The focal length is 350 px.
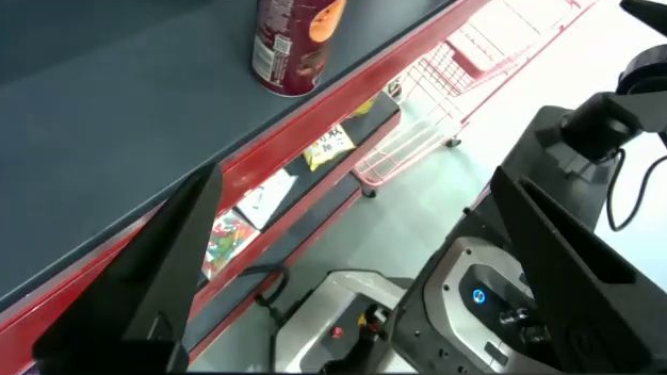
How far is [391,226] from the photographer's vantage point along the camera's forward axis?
1.387m

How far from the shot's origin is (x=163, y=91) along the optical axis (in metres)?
0.285

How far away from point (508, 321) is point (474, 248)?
0.086 m

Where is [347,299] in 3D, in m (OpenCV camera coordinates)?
(0.040, 0.326, 1.009)

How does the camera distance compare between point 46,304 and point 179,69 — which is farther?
point 179,69

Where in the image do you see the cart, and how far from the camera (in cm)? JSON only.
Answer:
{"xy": [440, 112], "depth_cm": 158.3}

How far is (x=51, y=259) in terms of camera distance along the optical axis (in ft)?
0.695

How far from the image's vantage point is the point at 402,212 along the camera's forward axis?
1433mm

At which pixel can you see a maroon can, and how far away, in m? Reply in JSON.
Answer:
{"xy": [296, 43], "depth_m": 0.266}

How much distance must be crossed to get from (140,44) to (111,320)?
0.987 ft

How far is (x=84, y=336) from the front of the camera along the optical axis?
0.212 feet

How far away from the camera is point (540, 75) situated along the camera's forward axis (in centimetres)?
195.5

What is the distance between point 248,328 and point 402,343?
2.579ft

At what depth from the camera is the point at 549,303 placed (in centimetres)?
9.1

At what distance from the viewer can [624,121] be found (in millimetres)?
451

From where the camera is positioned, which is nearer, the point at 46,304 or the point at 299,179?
the point at 46,304

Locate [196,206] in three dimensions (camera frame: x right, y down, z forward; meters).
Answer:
(-0.040, 0.006, 0.102)

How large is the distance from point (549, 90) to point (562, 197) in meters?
1.782

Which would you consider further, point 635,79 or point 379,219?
point 379,219
